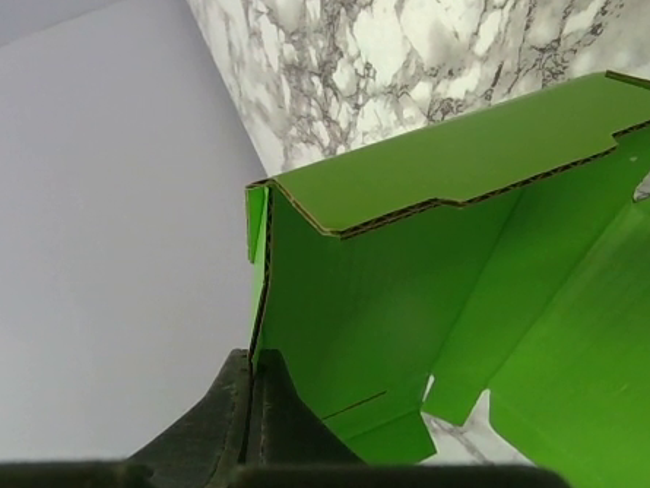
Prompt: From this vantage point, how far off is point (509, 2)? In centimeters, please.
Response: About 21.2 centimeters

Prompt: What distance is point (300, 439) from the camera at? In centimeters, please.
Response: About 8.6 centimeters

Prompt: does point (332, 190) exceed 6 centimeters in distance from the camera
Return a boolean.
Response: True

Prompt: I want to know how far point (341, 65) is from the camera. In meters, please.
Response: About 0.373 meters

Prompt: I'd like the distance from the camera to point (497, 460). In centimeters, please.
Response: About 40.5 centimeters

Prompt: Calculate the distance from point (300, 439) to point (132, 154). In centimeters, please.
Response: About 73.6 centimeters

